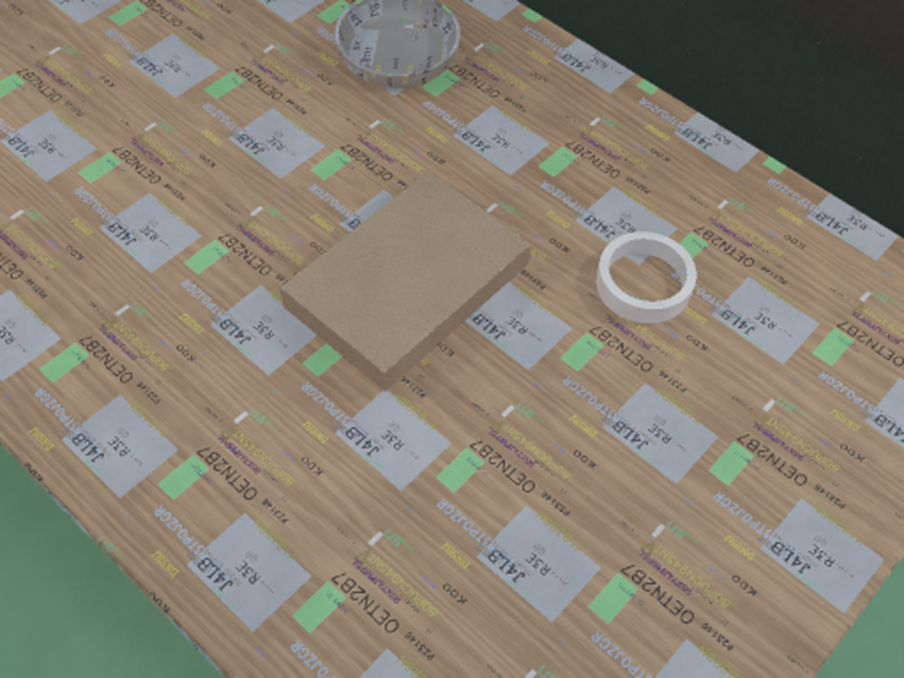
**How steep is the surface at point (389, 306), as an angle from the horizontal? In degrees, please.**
0

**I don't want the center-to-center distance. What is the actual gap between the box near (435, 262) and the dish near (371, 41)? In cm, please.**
13.8

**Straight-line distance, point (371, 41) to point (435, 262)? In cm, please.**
34.6

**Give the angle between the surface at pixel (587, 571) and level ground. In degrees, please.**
0

